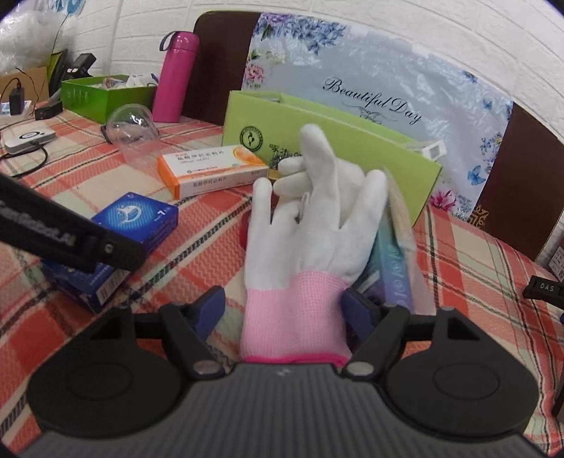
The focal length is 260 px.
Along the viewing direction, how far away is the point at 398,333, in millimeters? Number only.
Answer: 73
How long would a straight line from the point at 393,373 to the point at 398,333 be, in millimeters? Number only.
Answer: 24
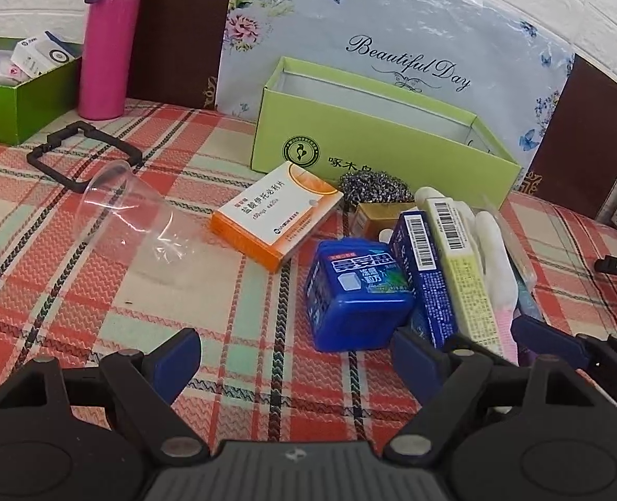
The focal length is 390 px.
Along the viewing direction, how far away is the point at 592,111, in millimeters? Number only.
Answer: 466
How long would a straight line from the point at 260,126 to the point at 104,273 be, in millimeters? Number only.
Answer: 200
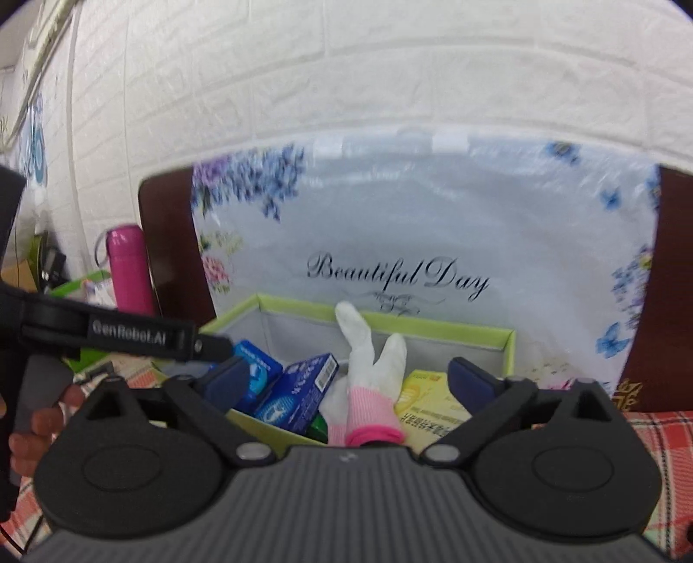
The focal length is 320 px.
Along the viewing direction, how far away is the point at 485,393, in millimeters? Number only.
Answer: 94
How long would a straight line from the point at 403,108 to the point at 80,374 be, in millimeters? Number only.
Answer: 553
